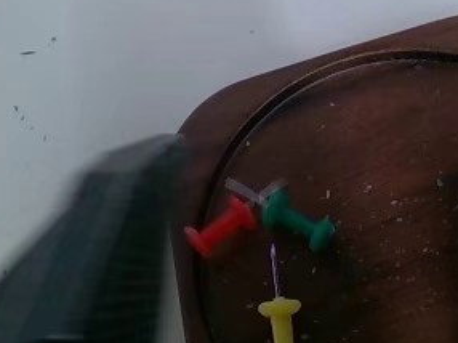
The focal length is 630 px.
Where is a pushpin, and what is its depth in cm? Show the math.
Position in the image: (236, 218)
Edge pixels: (192, 246), (249, 207)
Span in the image = sqrt((249 - 192)^2 + (246 - 207)^2) = 69 px
Real span ≈ 1.4 cm
Depth = focal length * real span / span in the image = 630 * 1.4 / 69 = 12.8 cm
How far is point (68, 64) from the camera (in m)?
0.172
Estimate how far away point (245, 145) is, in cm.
13.7
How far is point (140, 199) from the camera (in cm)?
8.5
